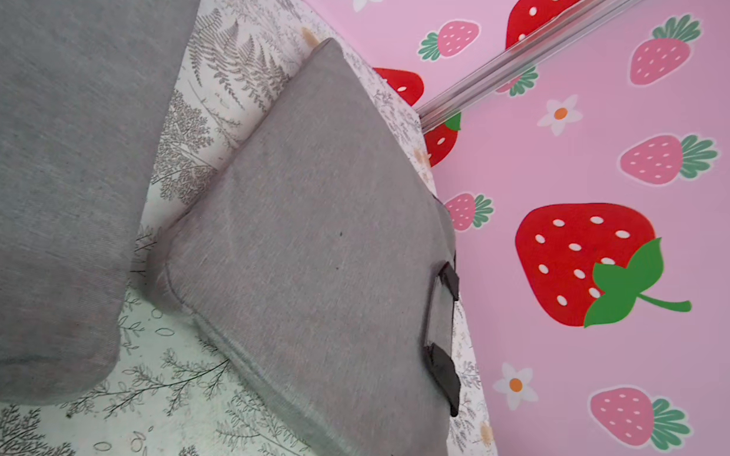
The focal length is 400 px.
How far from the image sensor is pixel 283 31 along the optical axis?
0.464m

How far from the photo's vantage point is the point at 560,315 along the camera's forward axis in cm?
58.8

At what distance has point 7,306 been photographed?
142 mm

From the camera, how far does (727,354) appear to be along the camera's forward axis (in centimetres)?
47.7

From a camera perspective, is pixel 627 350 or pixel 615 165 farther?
pixel 615 165

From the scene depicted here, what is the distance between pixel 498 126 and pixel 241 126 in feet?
1.723

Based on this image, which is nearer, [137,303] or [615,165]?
[137,303]

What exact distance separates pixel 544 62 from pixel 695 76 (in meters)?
0.205

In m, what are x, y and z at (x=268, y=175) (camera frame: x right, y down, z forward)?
(-0.073, -0.036, 0.290)

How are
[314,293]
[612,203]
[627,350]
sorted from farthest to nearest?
[612,203] > [627,350] > [314,293]

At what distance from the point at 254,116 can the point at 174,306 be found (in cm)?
21.2

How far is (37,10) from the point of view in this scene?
0.190 m

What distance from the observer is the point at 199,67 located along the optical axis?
32.7 cm

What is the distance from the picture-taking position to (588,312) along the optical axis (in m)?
0.568

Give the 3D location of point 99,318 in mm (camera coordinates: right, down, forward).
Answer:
(-122, 39, 167)

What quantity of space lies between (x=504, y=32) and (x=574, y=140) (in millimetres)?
208

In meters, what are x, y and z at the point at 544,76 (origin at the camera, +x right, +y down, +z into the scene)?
(0.294, -0.234, 0.710)

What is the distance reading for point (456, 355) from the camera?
0.520 meters

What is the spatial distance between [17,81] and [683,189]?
67.7 centimetres

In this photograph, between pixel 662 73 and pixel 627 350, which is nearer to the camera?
pixel 627 350

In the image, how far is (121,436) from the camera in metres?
0.181

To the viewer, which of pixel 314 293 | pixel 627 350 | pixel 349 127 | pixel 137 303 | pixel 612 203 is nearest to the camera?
pixel 137 303

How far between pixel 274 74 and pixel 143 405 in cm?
32.3
